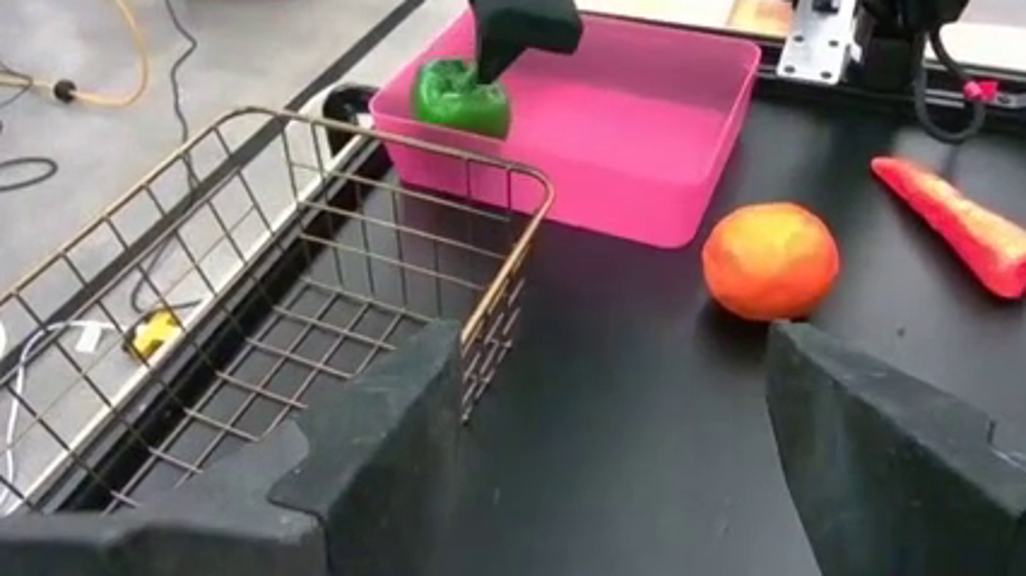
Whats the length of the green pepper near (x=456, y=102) ~72 millimetres
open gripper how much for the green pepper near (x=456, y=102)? ~51 millimetres
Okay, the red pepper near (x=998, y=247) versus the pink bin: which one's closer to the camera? the red pepper
